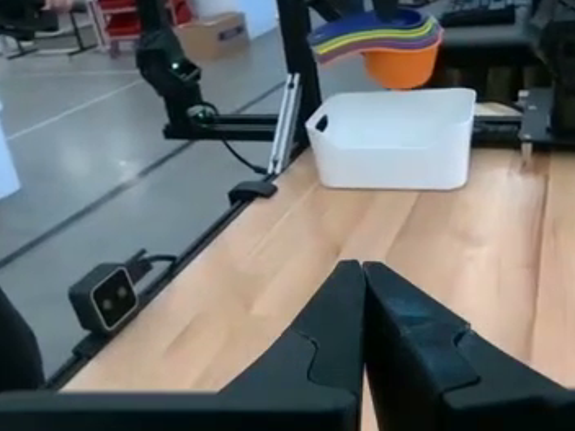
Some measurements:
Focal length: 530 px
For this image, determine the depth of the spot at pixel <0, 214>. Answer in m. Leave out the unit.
2.78

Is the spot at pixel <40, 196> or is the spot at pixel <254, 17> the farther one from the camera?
spot at pixel <254, 17>

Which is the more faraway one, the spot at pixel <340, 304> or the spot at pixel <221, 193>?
spot at pixel <221, 193>

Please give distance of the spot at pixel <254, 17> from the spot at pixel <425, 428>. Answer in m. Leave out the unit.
5.72

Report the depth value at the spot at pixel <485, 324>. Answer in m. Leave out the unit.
0.41

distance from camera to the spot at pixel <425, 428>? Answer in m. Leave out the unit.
0.07

